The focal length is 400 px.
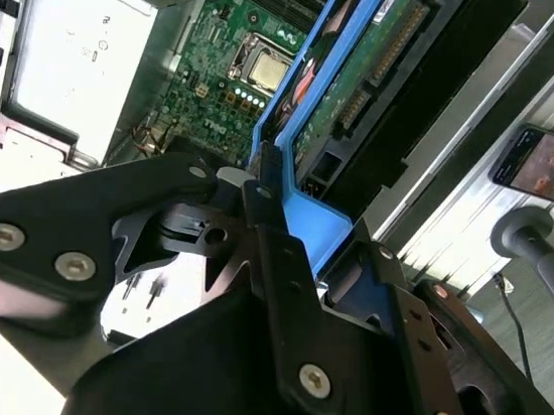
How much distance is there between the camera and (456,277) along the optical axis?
0.586 m

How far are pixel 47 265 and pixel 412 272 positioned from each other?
575 millimetres

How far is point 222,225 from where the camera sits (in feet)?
0.347

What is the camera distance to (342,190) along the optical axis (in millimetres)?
135

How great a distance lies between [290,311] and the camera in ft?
0.245

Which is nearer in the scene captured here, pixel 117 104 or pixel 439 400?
pixel 439 400

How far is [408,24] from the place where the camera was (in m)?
0.115

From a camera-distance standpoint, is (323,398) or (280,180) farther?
(280,180)

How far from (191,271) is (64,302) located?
0.531 metres

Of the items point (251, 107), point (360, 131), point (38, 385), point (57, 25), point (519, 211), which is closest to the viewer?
point (38, 385)

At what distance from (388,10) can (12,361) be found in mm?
134

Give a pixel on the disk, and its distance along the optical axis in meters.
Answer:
[382, 61], 0.119 meters

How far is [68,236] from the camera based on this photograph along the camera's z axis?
7.1cm

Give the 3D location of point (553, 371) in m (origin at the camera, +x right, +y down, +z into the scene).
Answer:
(1.394, 0.826, 1.982)

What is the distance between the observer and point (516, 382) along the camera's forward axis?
92mm

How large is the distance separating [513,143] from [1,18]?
0.507 meters

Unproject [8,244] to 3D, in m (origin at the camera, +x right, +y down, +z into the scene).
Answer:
(-0.044, 0.006, 0.064)

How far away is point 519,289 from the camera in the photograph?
1714 mm
